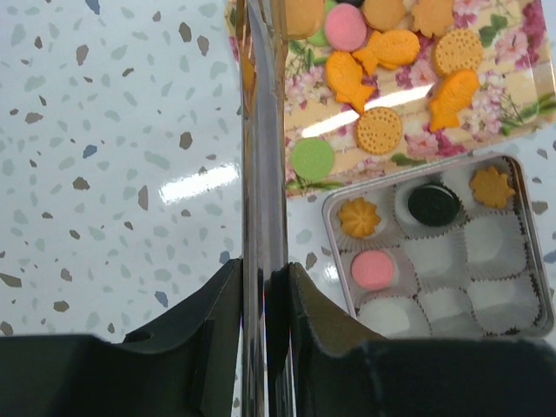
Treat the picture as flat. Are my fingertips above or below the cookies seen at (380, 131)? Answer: below
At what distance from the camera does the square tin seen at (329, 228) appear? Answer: about 34.9 cm
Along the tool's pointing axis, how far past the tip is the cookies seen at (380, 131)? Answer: about 20.6 cm
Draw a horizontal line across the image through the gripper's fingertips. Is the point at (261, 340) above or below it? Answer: below
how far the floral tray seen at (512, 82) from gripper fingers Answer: about 34.5 cm
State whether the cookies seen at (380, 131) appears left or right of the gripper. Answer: right
